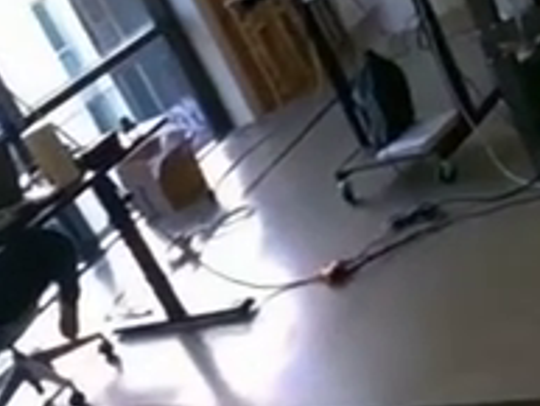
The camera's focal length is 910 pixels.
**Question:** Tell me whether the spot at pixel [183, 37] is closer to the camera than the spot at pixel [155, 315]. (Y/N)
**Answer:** N

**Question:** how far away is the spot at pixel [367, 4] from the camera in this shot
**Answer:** Around 4.16 metres

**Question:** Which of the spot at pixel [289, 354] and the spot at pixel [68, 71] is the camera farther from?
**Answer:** The spot at pixel [68, 71]

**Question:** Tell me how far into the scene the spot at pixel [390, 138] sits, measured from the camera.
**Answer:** Around 3.96 metres

